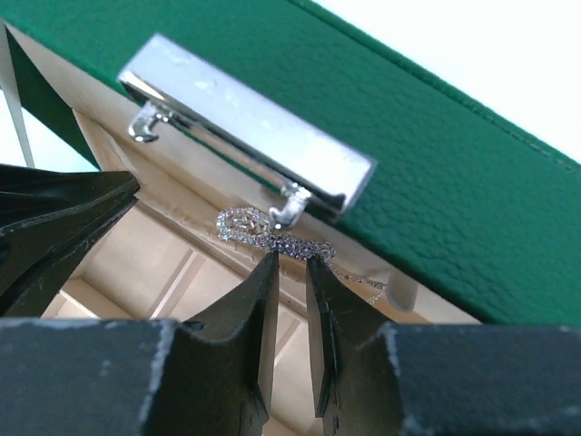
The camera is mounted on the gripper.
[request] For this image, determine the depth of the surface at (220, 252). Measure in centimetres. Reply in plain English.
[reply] I'd estimate 26.3 cm.
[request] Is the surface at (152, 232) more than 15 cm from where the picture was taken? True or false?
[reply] True.
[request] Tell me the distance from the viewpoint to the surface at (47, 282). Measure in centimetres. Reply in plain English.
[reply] Roughly 12.0 cm.
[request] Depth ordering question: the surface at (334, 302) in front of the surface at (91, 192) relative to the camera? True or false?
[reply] True.
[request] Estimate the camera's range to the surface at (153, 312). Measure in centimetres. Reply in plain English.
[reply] 26.3 cm or so.
